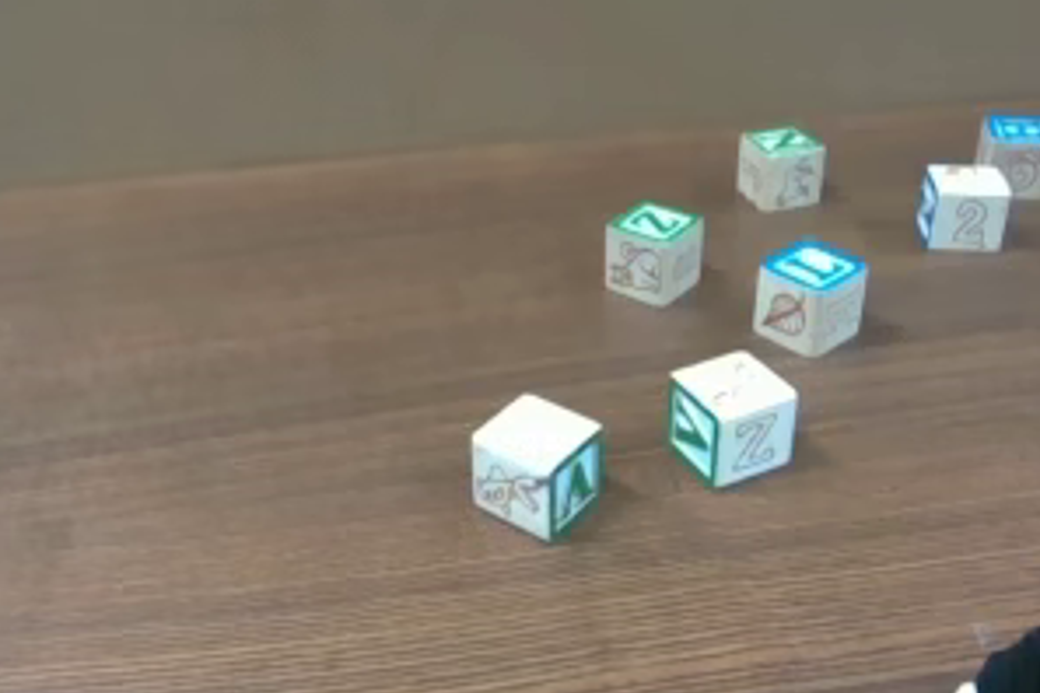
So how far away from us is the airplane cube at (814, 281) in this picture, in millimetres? About 426 mm.
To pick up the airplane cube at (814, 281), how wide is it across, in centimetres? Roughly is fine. About 4 cm.
